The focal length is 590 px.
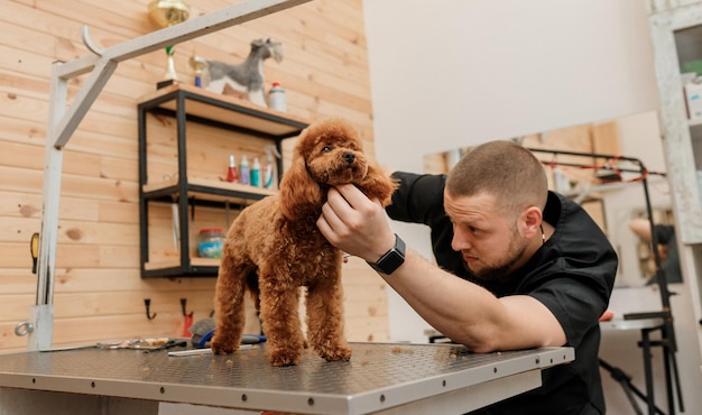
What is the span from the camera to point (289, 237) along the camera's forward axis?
3.36ft

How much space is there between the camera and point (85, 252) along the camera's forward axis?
229 centimetres

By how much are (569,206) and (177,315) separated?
176 cm

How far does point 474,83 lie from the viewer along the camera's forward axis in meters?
3.41

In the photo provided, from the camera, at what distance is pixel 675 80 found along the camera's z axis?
2416mm

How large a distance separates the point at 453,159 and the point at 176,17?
1.71 m

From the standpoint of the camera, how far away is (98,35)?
248cm

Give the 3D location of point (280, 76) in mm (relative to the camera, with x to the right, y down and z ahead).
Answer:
(-389, -726, 3295)

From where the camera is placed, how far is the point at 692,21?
2363 millimetres

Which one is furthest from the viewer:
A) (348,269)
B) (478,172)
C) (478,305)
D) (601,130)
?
(348,269)

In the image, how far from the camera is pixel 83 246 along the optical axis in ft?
7.50

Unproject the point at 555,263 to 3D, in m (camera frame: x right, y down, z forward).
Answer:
(0.45, 0.12, 1.30)

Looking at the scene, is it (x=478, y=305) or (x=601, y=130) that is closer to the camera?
(x=478, y=305)

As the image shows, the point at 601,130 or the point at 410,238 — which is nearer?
the point at 601,130

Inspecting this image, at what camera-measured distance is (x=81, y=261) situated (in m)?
2.27

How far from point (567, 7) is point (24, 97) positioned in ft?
8.50

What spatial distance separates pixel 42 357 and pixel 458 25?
285 cm

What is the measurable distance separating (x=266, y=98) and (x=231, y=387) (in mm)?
2461

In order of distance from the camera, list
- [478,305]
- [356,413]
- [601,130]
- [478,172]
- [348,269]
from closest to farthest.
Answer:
1. [356,413]
2. [478,305]
3. [478,172]
4. [601,130]
5. [348,269]

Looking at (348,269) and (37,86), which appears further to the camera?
(348,269)

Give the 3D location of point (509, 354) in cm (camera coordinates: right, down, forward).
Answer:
(27, 26, 103)

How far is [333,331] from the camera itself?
1.08 metres

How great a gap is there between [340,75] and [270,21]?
60 cm
